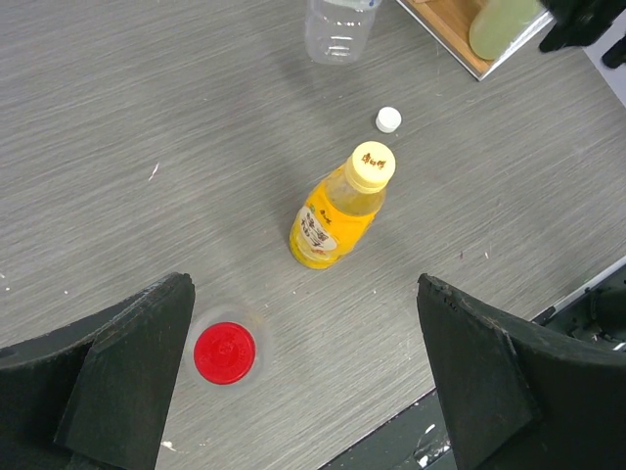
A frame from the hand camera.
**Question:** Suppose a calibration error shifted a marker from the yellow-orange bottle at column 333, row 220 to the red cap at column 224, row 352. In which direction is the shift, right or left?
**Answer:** left

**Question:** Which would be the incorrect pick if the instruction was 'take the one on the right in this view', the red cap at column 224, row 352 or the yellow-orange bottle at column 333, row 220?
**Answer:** the red cap

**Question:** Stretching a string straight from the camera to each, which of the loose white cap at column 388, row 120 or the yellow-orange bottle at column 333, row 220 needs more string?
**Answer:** the loose white cap

